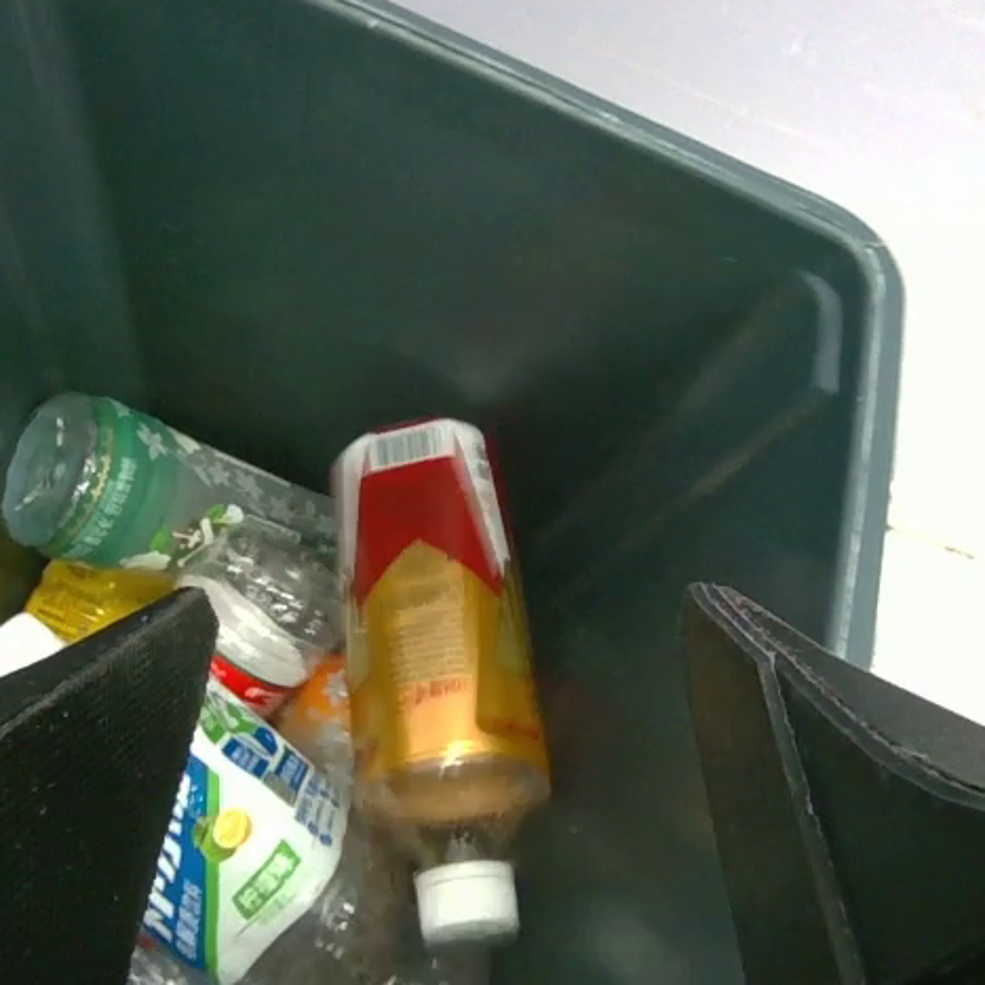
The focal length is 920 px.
Query: Say someone nudges the bin located at [186, 192] straight away from the middle of the picture. Would it slide left or right?
A: right B: left
Result: B
Query: After a horizontal flip (left swapped with right), which half of the image would the part of the bin located at [186, 192] be in, right or left?
A: right B: left
Result: A
